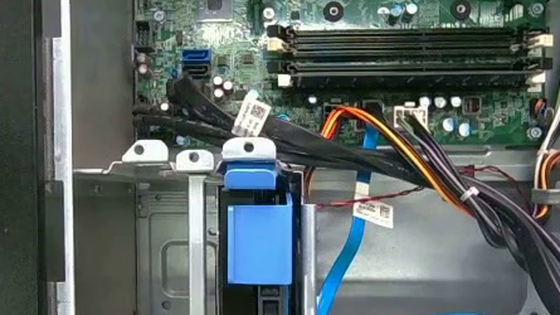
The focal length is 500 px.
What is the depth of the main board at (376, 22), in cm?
30.0
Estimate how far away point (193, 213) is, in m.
0.169
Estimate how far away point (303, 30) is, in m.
0.296
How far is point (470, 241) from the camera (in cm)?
31.7
